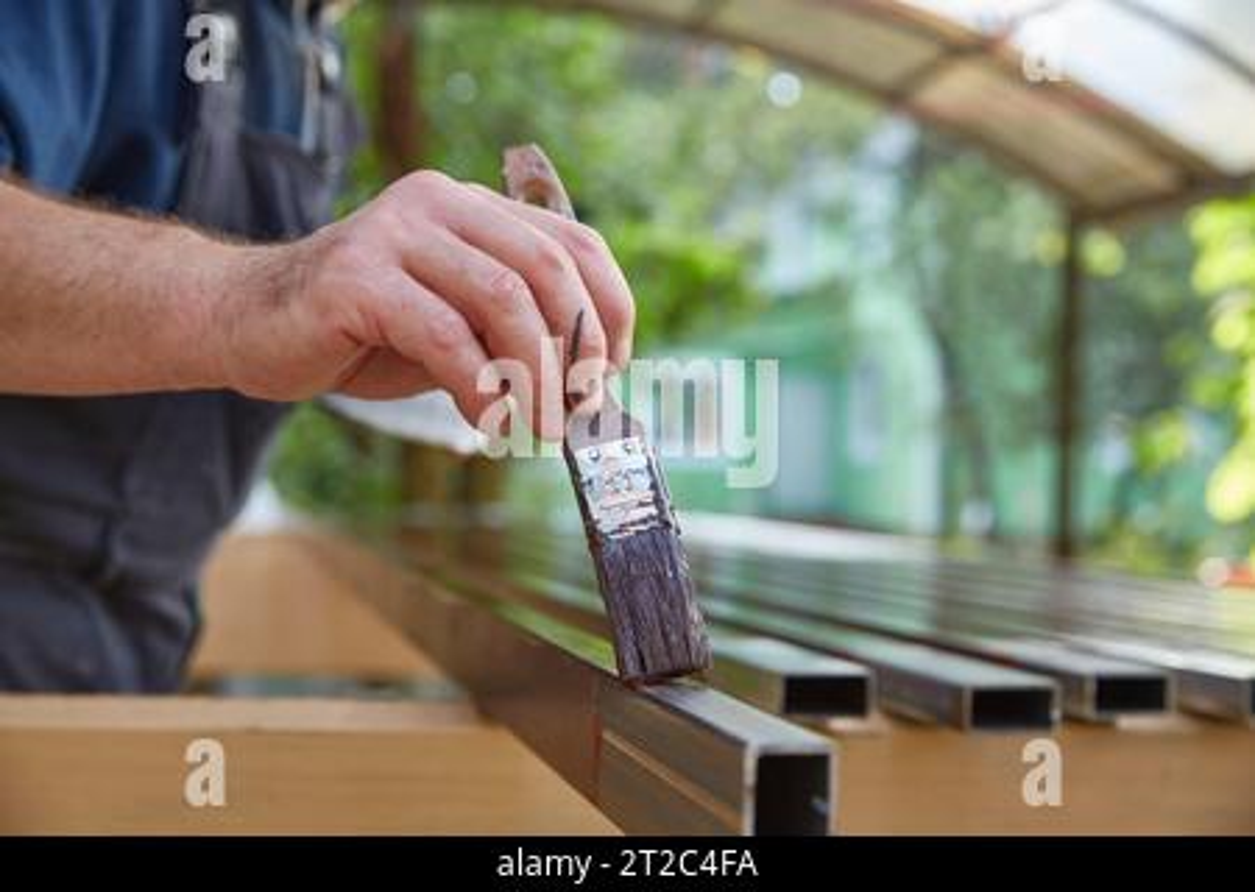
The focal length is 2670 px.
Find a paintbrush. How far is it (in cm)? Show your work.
Location: (623, 497)
Edge pixels: (522, 146), (673, 675)
Apparent size = √((673 − 522)² + (675 − 146)²) = 550 px
Real size ≈ 20.0 cm
Depth = focal length × real size ÷ apparent size = 2670 × 20.0 ÷ 550 = 97.1 cm
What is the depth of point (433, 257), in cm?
95.7
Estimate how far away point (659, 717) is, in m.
0.94
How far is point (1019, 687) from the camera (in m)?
1.20
